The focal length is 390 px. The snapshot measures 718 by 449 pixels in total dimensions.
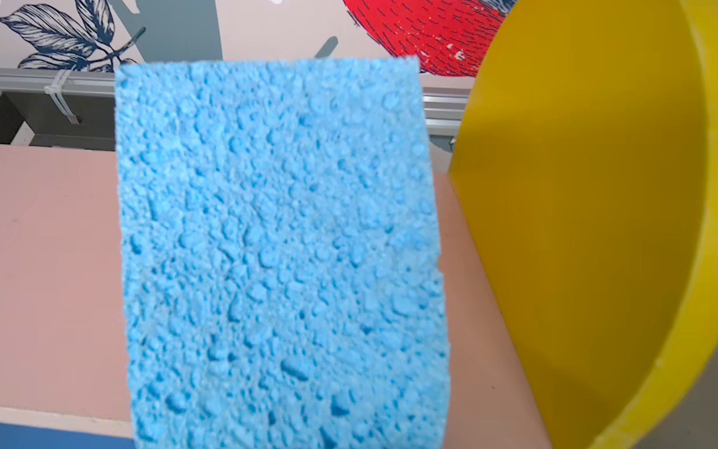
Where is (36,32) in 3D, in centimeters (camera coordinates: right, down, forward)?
(-35.2, -19.7, 37.9)

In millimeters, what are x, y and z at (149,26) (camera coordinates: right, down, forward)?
(-221, -195, 385)

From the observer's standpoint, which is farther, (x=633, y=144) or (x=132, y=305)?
(x=633, y=144)

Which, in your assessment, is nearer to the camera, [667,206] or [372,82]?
[372,82]

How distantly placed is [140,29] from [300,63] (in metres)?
0.405

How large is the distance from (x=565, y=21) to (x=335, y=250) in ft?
0.499

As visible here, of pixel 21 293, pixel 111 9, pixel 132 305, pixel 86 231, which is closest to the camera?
pixel 132 305

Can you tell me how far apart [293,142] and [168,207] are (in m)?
0.029

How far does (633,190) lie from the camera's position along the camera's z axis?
0.427 feet

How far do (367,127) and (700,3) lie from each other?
9.8 centimetres

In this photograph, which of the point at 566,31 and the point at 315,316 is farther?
the point at 566,31

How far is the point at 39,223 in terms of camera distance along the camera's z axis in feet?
0.685

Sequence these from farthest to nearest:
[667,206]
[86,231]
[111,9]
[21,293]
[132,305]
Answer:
[111,9], [86,231], [21,293], [667,206], [132,305]

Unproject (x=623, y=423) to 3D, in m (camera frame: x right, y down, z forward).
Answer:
(0.077, 0.056, 0.127)

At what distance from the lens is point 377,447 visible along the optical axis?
77 mm

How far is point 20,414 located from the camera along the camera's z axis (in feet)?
0.420

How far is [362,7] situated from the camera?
15.31 inches

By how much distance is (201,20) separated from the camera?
1.268 feet

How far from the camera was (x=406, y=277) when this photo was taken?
82 millimetres

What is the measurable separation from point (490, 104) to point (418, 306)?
0.622 ft

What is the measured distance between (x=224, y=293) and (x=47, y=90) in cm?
41.5

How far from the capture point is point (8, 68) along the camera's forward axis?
0.394m

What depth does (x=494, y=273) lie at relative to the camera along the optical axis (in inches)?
8.49
